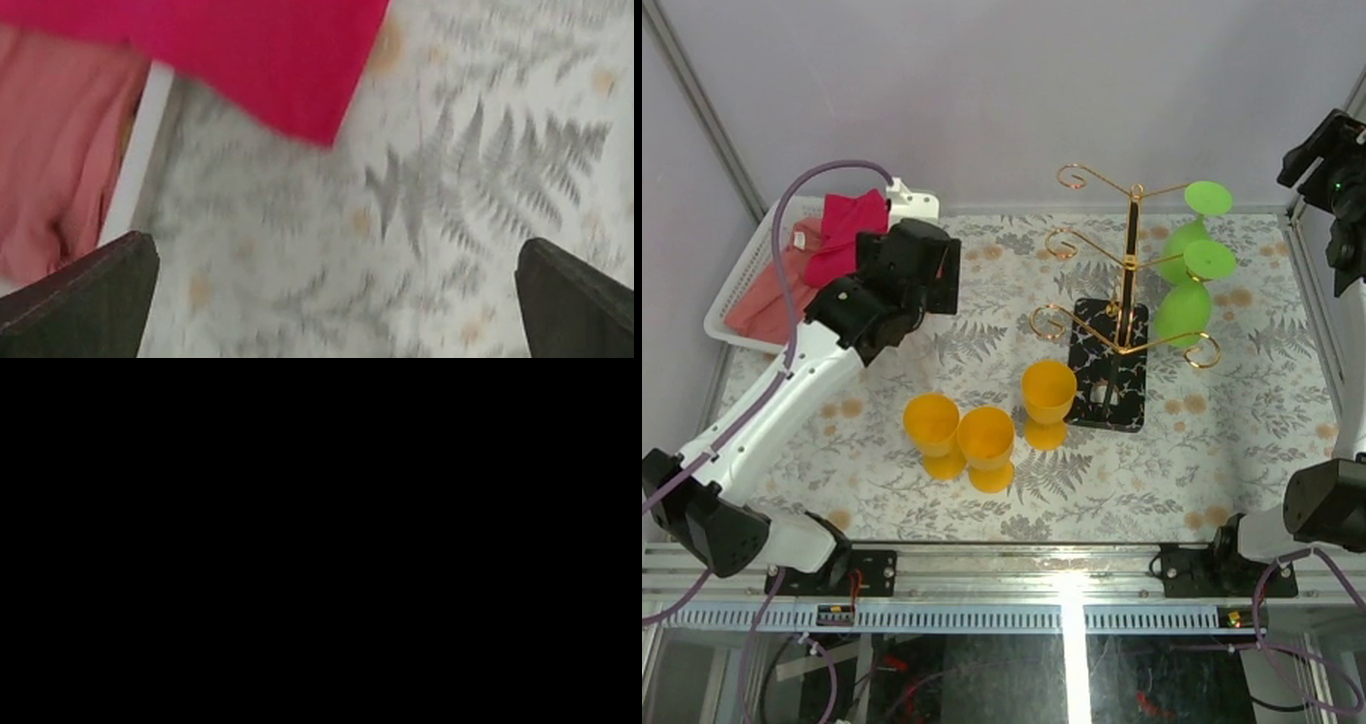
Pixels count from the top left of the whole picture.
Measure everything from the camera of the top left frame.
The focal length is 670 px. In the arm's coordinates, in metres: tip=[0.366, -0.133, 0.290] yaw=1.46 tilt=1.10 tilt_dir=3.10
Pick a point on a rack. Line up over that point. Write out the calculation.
Rack: pixel (143, 157)
Going straight down, the gripper lands at: (391, 294)
Gap right in the image ≈ -0.125 m
Gap up in the image ≈ 0.068 m
Image right, in the arm's axes = (cos(yaw), sin(yaw)) = (cos(1.46), sin(1.46)) = (0.111, 0.994)
Image up, in the arm's axes = (-sin(yaw), cos(yaw)) = (-0.994, 0.111)
Move = gap right × image right + gap up × image up = -0.125 × (0.111, 0.994) + 0.068 × (-0.994, 0.111) = (-0.081, -0.117) m
New position = tip + move = (0.366, -0.133) + (-0.081, -0.117) = (0.285, -0.250) m
Length of the move = √((-0.081)² + (-0.117)²) = 0.142 m
Lined up to begin with (within 0.02 m)? 0.142 ≥ 0.02, so no
